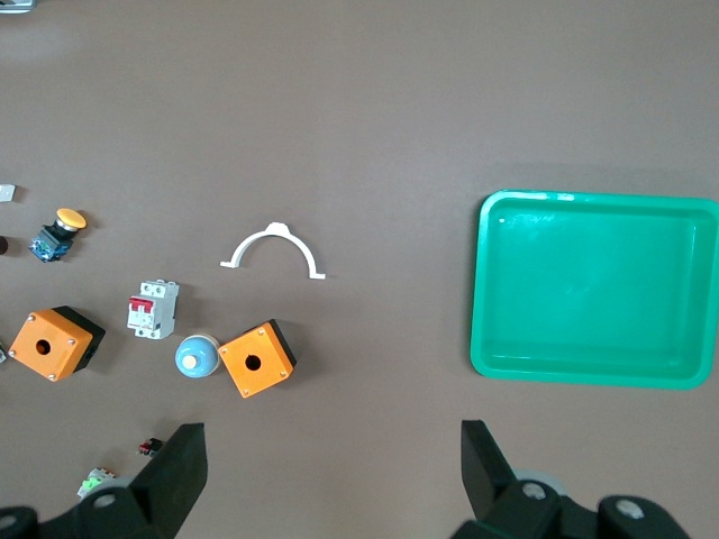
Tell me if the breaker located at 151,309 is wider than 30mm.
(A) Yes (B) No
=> A
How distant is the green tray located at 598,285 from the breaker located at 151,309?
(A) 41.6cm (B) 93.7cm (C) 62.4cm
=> C
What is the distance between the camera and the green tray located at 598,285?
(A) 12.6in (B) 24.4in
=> B
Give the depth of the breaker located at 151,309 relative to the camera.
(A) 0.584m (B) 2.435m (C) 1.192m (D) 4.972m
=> A
